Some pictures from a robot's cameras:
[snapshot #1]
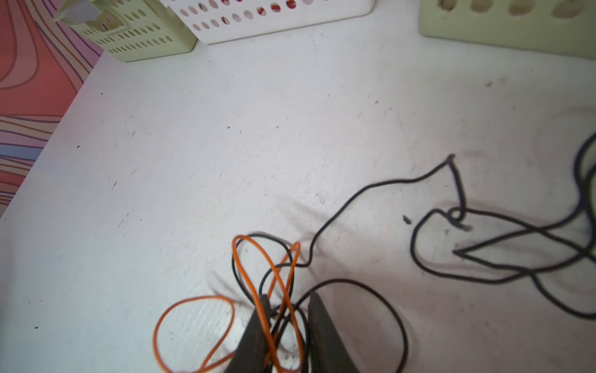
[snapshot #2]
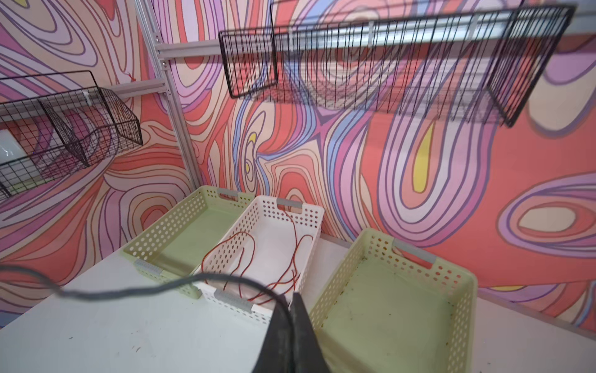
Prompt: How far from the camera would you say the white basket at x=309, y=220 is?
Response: around 59 cm

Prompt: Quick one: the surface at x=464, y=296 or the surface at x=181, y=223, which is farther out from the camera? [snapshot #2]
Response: the surface at x=181, y=223

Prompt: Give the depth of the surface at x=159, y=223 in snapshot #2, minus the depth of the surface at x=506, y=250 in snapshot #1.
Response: 48 cm

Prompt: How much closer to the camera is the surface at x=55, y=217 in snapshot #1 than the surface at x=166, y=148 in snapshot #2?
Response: 45 cm

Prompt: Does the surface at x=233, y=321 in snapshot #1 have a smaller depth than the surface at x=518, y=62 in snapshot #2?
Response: yes

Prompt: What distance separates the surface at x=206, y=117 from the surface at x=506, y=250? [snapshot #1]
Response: around 22 cm

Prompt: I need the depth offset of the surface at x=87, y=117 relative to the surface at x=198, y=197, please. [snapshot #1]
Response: around 18 cm

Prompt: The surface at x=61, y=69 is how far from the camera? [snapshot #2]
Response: around 49 cm

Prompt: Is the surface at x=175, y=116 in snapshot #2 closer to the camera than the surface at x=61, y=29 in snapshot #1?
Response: no

